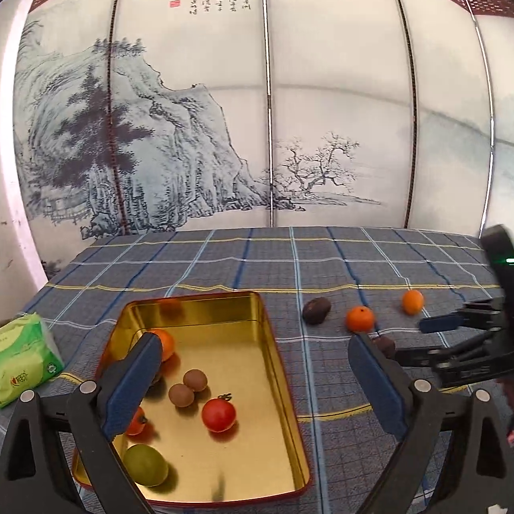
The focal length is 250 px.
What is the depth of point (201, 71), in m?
0.541
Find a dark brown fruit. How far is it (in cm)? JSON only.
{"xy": [315, 311], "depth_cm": 30.5}
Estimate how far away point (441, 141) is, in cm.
60.8
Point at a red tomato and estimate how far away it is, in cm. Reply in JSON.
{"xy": [218, 412], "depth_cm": 17.9}
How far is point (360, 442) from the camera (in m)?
0.159
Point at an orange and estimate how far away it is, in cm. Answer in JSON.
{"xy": [360, 318], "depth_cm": 28.5}
